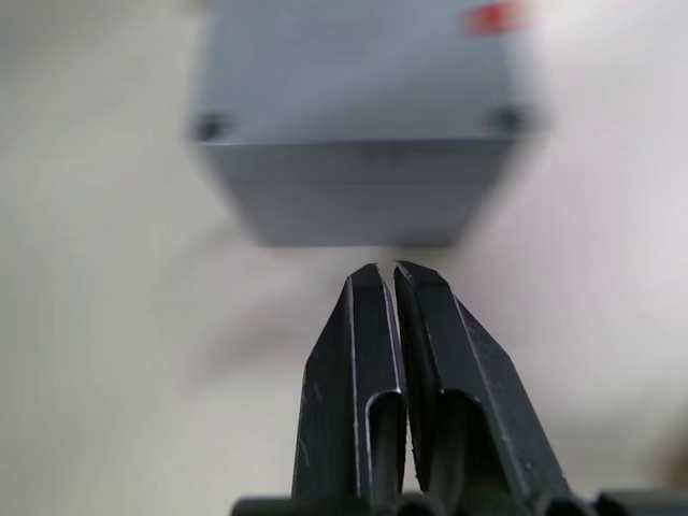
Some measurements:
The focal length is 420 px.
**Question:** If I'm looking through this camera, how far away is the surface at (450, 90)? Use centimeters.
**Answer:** 8.5 centimeters.

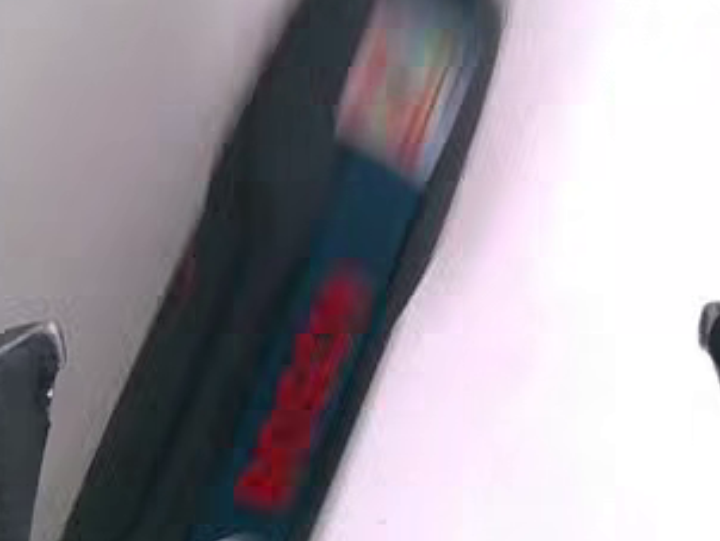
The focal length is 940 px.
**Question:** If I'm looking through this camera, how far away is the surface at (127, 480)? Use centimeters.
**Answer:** 13.2 centimeters.

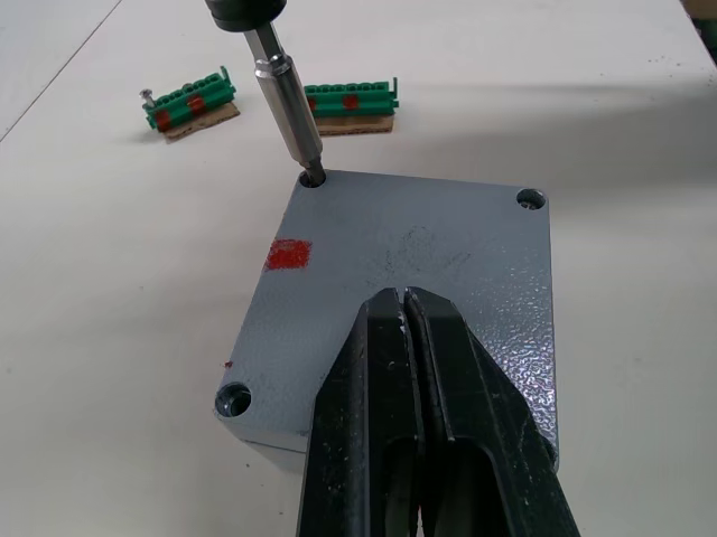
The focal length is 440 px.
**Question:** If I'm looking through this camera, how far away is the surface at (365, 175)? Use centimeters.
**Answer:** 13.3 centimeters.

